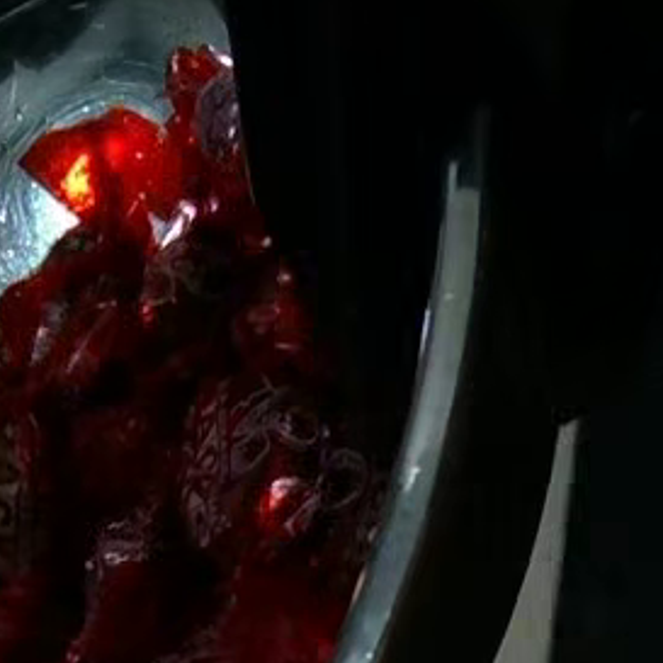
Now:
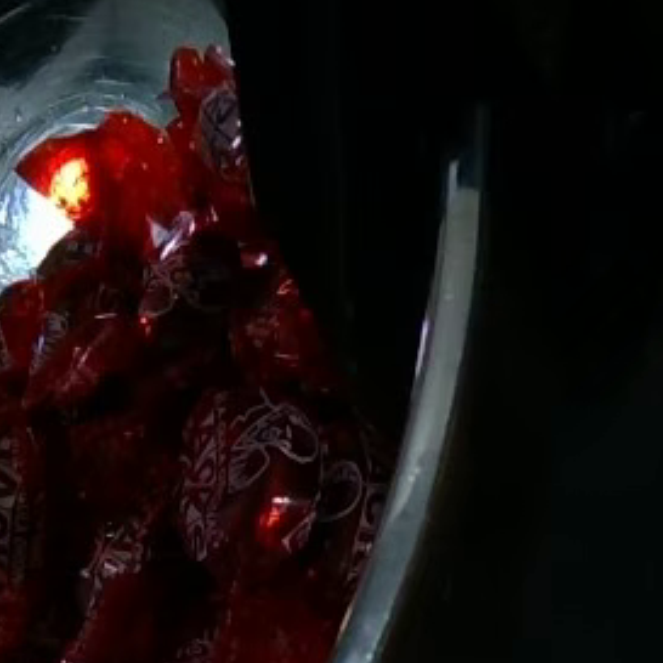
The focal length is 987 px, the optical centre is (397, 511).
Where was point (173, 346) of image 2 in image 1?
moved
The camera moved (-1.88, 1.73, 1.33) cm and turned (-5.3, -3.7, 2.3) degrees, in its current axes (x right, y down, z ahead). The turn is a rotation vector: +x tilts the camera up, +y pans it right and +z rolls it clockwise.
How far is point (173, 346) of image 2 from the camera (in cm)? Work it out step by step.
Match in image 1: it moved, so can't triangulate
Depth ≈ 13.4 cm
